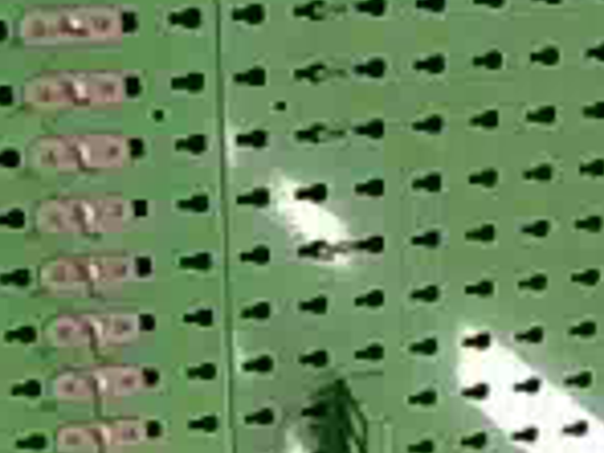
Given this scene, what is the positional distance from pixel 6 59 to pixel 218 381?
0.325 m

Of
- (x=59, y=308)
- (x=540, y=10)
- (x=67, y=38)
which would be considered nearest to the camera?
(x=67, y=38)

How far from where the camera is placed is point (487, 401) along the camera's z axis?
0.847m

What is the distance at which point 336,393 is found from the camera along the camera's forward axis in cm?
79.8

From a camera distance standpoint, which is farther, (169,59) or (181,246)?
(181,246)

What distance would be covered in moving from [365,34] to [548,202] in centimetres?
22.3

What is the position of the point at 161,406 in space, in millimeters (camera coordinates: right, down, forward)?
(-122, 154, 757)

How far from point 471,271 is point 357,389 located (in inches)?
5.61

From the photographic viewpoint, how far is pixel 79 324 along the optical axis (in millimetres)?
713

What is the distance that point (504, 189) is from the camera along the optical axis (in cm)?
78.9

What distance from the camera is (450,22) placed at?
0.732m

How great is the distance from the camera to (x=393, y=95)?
2.415 feet

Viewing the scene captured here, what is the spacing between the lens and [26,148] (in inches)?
25.97

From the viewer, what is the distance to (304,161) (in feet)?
2.395

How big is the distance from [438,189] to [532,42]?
14.1cm

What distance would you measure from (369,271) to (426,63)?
0.592 ft

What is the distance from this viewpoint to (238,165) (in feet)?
2.347

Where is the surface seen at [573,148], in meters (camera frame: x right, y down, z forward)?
(0.223, -0.067, 0.796)

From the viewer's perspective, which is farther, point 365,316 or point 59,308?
point 365,316

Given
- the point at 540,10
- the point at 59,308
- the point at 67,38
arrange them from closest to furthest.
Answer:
the point at 67,38 < the point at 59,308 < the point at 540,10

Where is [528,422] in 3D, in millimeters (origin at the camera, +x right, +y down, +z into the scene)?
(199, 177, 864)

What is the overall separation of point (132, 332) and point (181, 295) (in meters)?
0.051
